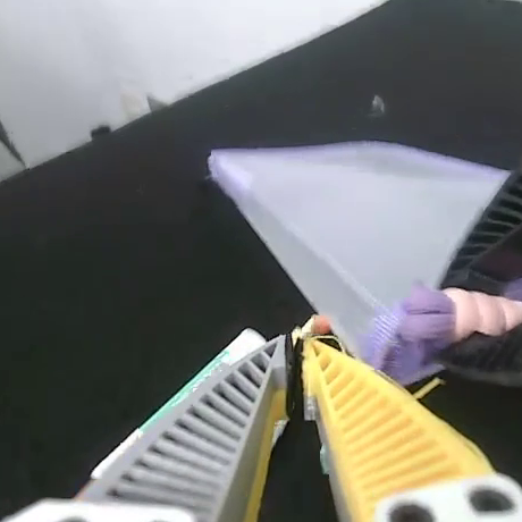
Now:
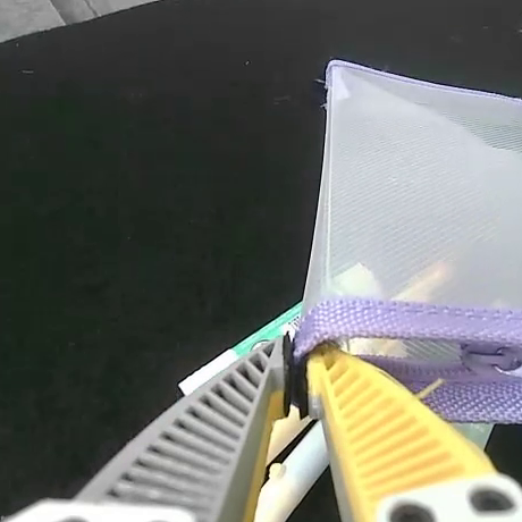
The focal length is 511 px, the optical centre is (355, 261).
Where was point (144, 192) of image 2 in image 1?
[53, 304]
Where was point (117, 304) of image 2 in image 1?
[34, 407]
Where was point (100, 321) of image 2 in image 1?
[20, 426]
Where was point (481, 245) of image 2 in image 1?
[347, 274]
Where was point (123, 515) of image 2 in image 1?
on the gripper
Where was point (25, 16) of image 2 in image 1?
out of view
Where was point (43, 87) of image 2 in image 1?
out of view
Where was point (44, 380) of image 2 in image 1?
out of view
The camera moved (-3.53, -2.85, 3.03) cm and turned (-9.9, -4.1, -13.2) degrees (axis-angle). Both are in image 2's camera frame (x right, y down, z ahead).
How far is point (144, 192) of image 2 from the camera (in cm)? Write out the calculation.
Match in image 1: (53, 304)
Lens distortion: small
With the camera's turn undone = (53, 304) rotated by (9.9, 4.1, 13.2) degrees = (105, 152)
Shift in y = 152 - 192 = -40 px
Pixels from centre = 152 - 261 = -109 px
Depth = (focal length · move down - pixels from centre · move ahead) / shift = (511 · (-2.85) - (-109) · 3.03) / (-40) = (-1456.35 - (-330.27)) / (-40) = -1126.08 / (-40) = 28.2 cm
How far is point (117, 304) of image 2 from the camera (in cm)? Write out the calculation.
Match in image 1: (34, 407)
Lens distortion: small
With the camera's turn undone = (34, 407) rotated by (9.9, 4.1, 13.2) degrees = (75, 244)
Shift in y = 244 - 304 = -60 px
Pixels from centre = 244 - 261 = -17 px
Depth = (focal length · move down - pixels from centre · move ahead) / shift = (511 · (-2.85) - (-17) · 3.03) / (-60) = (-1456.35 - (-51.51)) / (-60) = -1404.84 / (-60) = 23.4 cm
